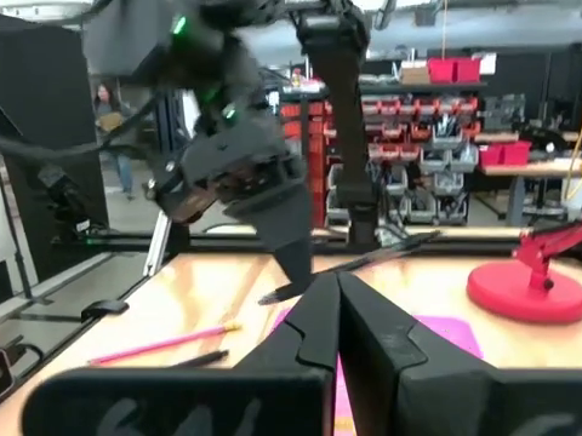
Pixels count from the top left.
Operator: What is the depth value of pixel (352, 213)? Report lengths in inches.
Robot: Roughly 29.5 inches.
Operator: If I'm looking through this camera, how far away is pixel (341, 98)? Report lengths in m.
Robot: Roughly 0.572 meters.
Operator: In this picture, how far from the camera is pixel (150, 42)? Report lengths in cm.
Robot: Roughly 22.3 centimeters.
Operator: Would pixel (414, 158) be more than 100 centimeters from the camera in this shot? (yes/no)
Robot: Yes.
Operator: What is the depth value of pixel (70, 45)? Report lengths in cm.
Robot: Roughly 314.7 centimeters.
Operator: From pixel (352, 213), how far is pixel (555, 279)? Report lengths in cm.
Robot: Roughly 34.7 centimeters.
